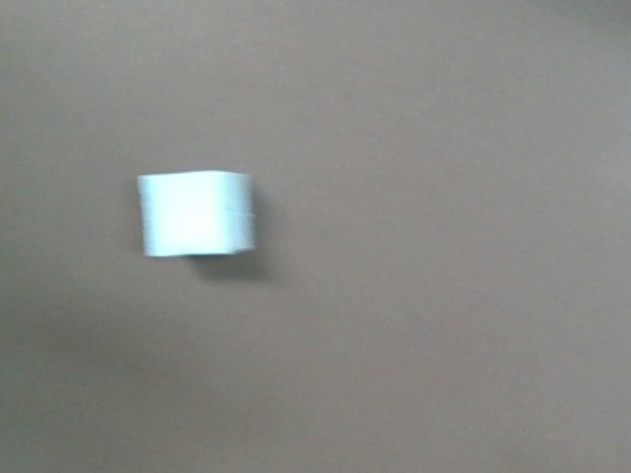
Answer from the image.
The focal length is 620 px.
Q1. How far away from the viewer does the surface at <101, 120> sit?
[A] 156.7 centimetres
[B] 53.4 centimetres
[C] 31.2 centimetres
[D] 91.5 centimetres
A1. [B] 53.4 centimetres

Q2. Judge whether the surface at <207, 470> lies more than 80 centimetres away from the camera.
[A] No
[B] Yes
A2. [A] No

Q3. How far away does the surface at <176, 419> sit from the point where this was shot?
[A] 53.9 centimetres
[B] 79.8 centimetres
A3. [A] 53.9 centimetres

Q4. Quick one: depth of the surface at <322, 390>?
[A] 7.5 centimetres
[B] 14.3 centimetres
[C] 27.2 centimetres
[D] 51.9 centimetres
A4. [D] 51.9 centimetres

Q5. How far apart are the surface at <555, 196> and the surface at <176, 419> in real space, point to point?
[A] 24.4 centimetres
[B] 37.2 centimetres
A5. [B] 37.2 centimetres

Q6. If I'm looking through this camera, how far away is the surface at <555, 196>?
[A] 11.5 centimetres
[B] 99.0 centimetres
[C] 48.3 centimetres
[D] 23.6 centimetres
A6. [C] 48.3 centimetres

